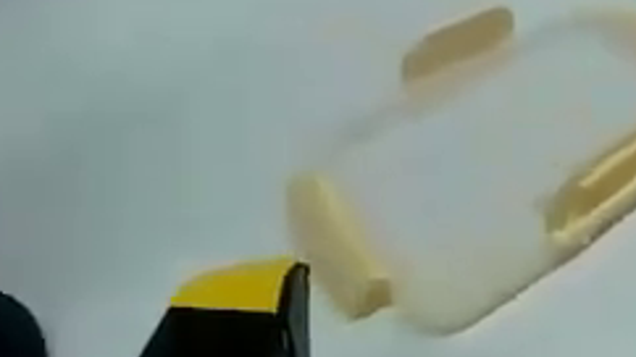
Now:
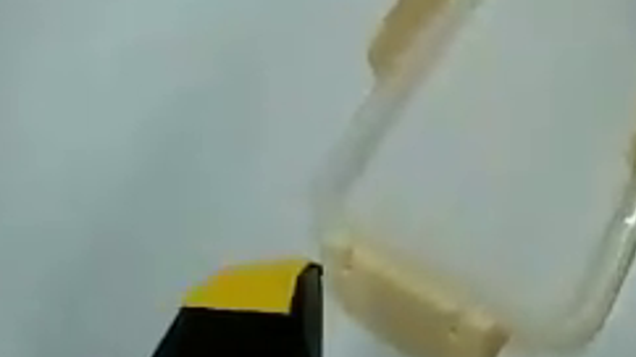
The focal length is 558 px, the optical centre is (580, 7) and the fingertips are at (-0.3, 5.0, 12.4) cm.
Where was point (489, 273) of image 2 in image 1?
[404, 248]
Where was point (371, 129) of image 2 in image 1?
[379, 119]
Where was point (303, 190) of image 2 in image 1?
[307, 147]
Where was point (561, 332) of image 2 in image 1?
[433, 315]
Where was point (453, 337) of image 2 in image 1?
[353, 275]
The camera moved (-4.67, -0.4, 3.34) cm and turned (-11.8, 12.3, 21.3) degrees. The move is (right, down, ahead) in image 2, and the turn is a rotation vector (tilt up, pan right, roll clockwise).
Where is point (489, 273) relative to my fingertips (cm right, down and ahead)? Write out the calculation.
Same point in image 1: (404, 248)
Lens distortion: noticeable, but triangulation still works here
Without the rotation = (404, 248) rotated by (11.8, -12.3, -21.3) degrees = (366, 204)
Parallax in x = 366 − 489 = -123 px
Pixels from centre = 366 − 580 = -214 px
Depth = (focal length × move right − pixels from centre × move ahead) ÷ parallax = (558 × (-4.67) − (-214) × 3.34) ÷ (-123) = (-2605.86 − (-714.76)) ÷ (-123) = -1891.1 ÷ (-123) = 15.4 cm
Right of the camera ≈ -2.8 cm
Down from the camera ≈ 8.1 cm
From the fingertips = (right, down, depth) − fingertips = (-2.8, 8.1, 15.4) − (-0.3, 5.0, 12.4) = (-2.5, 3.1, 3.0) cm
Between the fingers? no
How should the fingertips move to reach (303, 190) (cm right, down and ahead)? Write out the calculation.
Same point in image 1: (307, 147)
Lens distortion: too large to triangulate
Depth by eye ≈ 18.0 cm
Right of the camera ≈ -10.3 cm
Down from the camera ≈ 6.8 cm
From the fingertips = (right, down, depth) − fingertips = (-10.3, 6.8, 18.0) − (-0.3, 5.0, 12.4) = (-10.0, 1.8, 5.6) cm
Between the fingers? no
